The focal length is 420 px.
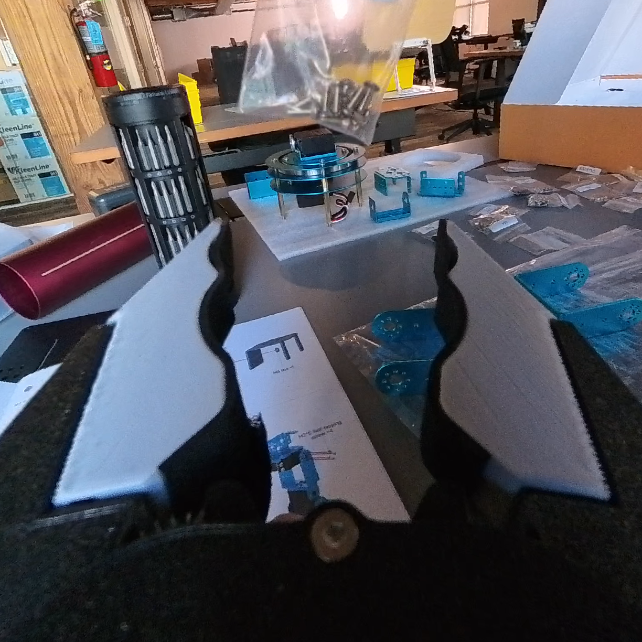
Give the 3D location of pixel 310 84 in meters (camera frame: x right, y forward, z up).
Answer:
(-0.002, 0.099, 0.061)

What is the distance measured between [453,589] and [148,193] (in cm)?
31.5

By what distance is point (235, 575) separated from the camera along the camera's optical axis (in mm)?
53

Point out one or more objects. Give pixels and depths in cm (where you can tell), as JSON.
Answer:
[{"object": "red tube", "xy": [72, 270], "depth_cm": 39.8}, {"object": "open orange-and-white box", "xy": [617, 134], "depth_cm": 49.0}, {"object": "small clear bag", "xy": [328, 3]}, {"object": "white foam sheet", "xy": [383, 221], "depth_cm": 47.3}, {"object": "black bit holder", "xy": [159, 161], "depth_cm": 28.9}, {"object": "blue round assembly", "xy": [317, 172], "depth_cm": 44.2}]

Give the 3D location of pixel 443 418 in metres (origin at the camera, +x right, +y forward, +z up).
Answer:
(0.021, 0.073, -0.015)

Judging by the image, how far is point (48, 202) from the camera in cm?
363.9

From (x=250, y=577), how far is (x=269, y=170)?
47.4 cm

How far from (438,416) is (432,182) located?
0.493 metres

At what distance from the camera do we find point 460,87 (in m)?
3.297

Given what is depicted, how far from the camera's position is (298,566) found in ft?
0.176

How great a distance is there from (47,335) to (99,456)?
362 millimetres

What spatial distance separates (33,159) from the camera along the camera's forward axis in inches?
137.70

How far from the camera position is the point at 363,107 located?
0.343 ft

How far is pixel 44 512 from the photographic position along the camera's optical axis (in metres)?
0.064

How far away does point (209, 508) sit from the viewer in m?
0.063
